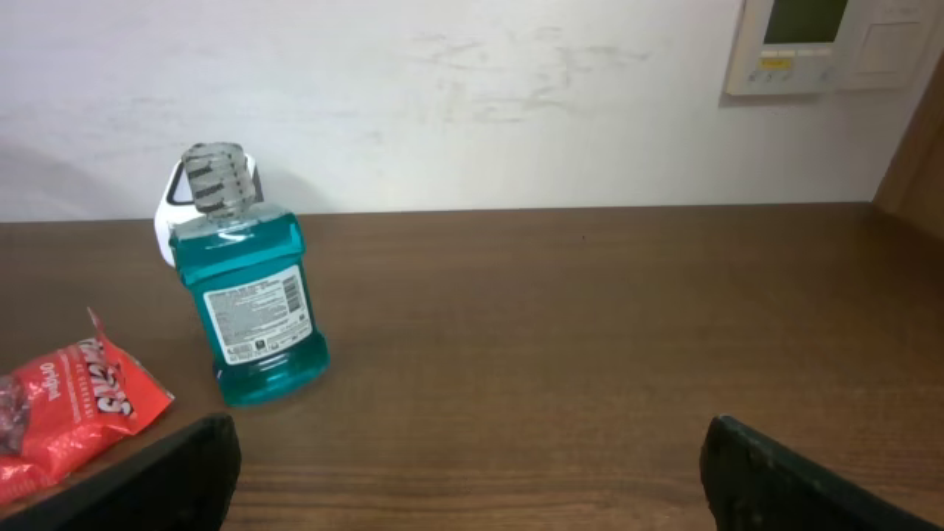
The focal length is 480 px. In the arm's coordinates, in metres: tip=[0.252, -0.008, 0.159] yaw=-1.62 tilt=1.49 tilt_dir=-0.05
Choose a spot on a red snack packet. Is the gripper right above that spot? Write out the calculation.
Red snack packet: pixel (83, 397)
Where the gripper would land: below the image
Offset right in the image ~ -0.244 m
Offset up in the image ~ 0.152 m
Image right, in the arm's axes = (cos(yaw), sin(yaw)) = (cos(-1.62), sin(-1.62)) = (-0.049, -0.999)
Image up, in the arm's axes = (-sin(yaw), cos(yaw)) = (0.999, -0.049)
Move = offset right * image right + offset up * image up = -0.244 * (-0.049, -0.999) + 0.152 * (0.999, -0.049) = (0.164, 0.236) m
New position = tip + move = (0.252, -0.008) + (0.164, 0.236) = (0.416, 0.228) m
Length of the move = sqrt(0.164**2 + 0.236**2) = 0.287 m
Lined up (within 0.02 m)? 0.287 >= 0.02, so no
